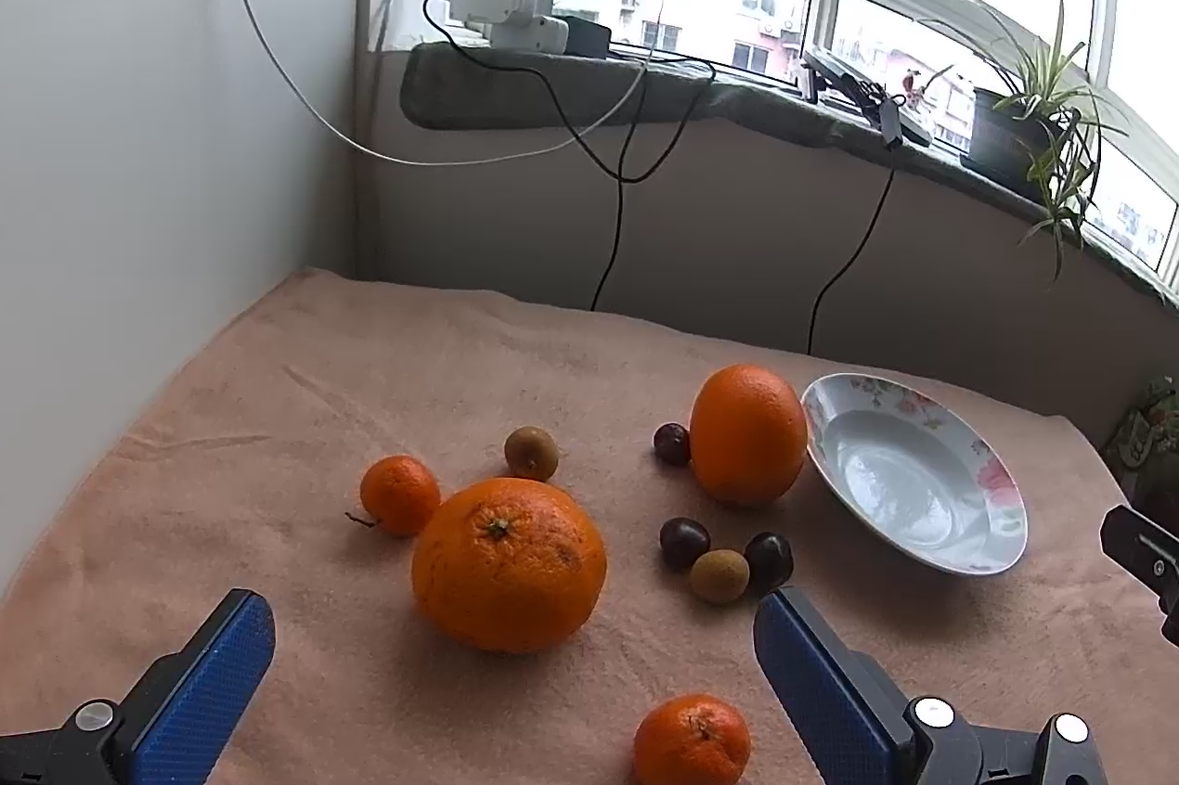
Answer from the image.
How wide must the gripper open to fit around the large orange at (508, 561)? 0.069 meters.
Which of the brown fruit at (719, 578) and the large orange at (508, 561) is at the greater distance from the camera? The brown fruit.
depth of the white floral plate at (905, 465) 0.322 meters.
